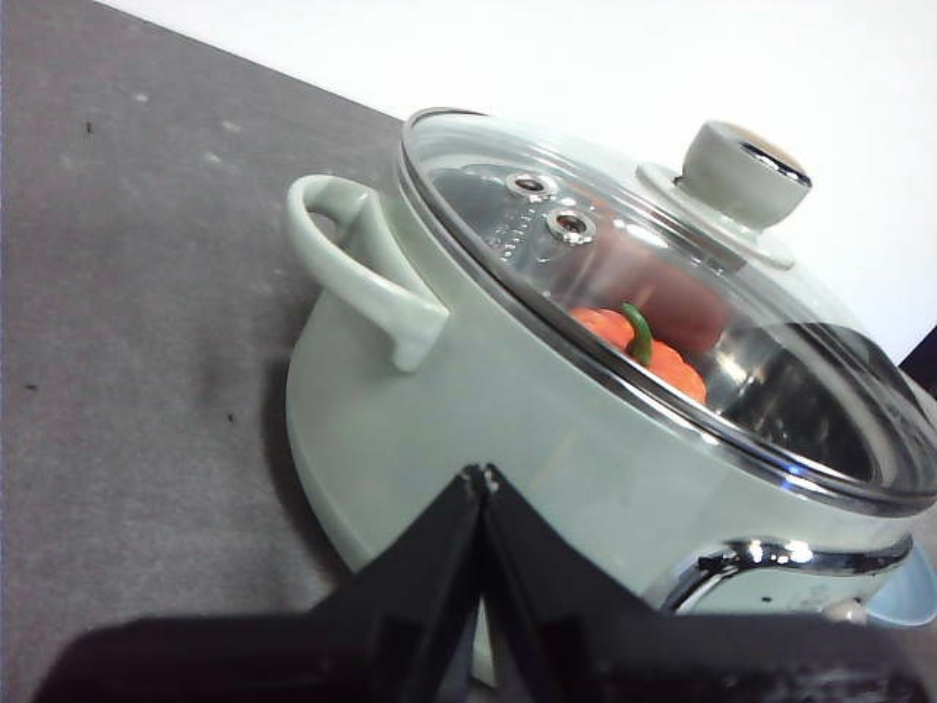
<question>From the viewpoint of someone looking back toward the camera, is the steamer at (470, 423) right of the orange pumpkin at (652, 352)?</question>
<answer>yes</answer>
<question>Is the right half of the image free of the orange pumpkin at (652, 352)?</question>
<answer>no</answer>
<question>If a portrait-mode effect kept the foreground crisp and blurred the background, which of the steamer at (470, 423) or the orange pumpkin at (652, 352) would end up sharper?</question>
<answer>the steamer</answer>
